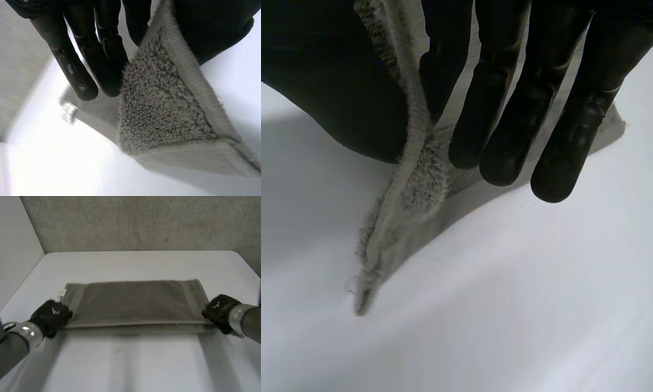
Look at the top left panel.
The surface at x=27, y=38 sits 59 centimetres from the camera.
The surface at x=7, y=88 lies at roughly 59 centimetres from the camera.
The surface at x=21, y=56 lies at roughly 59 centimetres from the camera.
